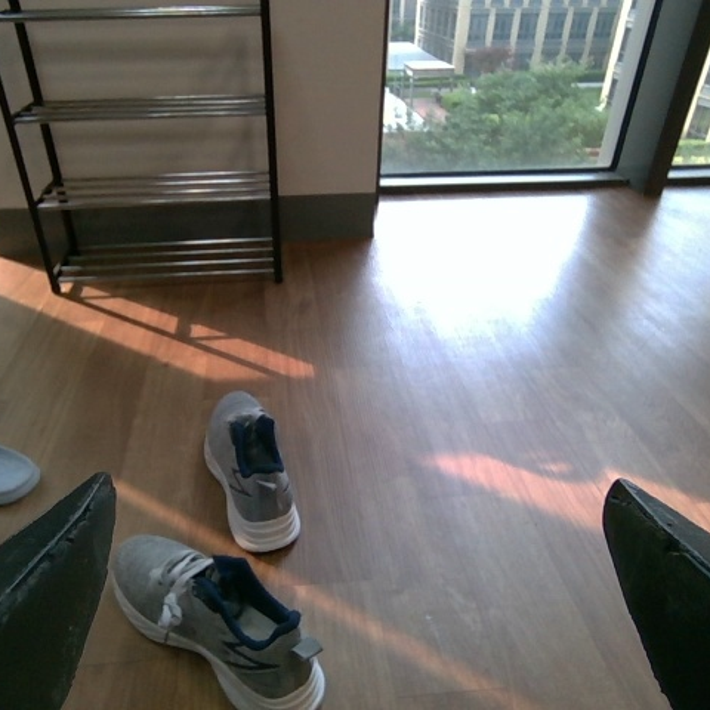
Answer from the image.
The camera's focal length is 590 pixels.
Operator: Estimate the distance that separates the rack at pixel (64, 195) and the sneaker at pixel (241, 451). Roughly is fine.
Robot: 973 mm
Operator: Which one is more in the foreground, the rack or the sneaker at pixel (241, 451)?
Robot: The sneaker
